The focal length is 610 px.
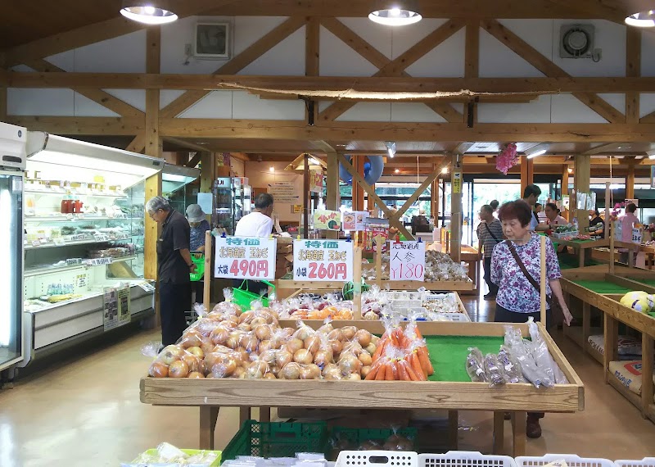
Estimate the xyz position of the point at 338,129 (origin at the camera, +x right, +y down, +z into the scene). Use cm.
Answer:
(15, -141, 824)

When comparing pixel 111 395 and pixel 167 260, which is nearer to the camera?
pixel 111 395

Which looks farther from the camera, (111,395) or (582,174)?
(582,174)

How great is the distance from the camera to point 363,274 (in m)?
7.13

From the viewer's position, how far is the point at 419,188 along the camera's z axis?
1036 cm

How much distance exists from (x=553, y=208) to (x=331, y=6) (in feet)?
16.3

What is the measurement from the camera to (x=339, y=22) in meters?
8.28

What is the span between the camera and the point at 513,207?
4305 mm

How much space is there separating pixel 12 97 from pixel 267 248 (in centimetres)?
599

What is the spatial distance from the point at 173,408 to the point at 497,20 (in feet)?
21.0

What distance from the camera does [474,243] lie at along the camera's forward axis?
21.2 metres

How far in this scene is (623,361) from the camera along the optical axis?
19.1 ft

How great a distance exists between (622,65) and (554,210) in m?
2.75

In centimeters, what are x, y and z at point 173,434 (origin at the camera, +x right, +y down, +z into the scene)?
(-113, 147, 447)

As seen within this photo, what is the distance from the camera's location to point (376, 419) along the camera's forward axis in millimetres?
4391

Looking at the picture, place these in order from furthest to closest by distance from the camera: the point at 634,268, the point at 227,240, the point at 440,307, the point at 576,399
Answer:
1. the point at 634,268
2. the point at 440,307
3. the point at 227,240
4. the point at 576,399

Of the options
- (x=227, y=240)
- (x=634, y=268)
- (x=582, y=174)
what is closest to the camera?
(x=227, y=240)

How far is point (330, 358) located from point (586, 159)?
8095 millimetres

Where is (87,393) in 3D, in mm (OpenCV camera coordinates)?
(-2147, 1430, 5461)

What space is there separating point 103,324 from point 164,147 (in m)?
3.98

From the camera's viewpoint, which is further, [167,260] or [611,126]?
[611,126]

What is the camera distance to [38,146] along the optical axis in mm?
5562

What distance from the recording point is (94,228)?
7.57 metres
